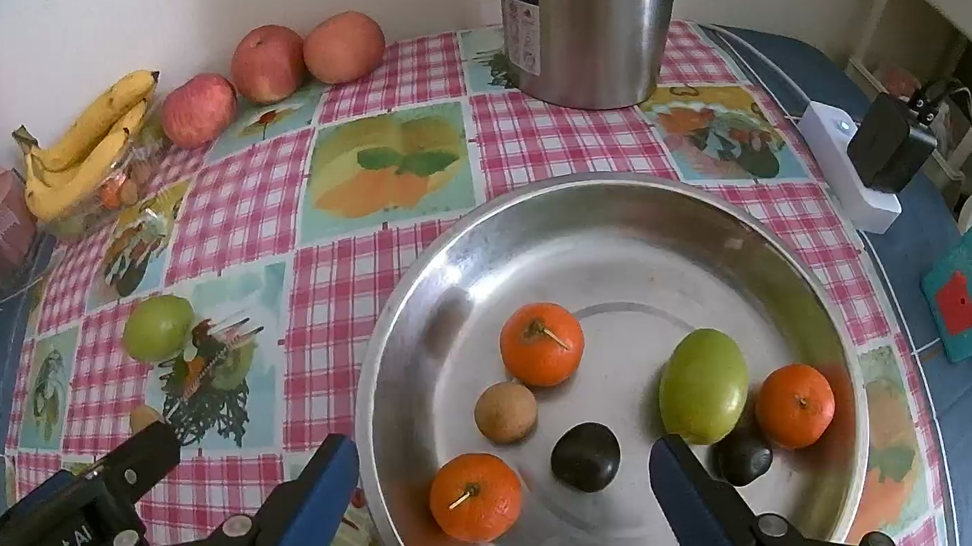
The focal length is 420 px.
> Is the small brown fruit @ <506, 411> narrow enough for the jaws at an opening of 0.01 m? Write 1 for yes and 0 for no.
0
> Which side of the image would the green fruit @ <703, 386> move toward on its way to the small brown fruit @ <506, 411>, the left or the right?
left
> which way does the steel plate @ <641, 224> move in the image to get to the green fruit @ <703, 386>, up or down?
down
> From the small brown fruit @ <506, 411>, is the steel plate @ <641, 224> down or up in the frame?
up
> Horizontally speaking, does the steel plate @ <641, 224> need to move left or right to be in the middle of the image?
left
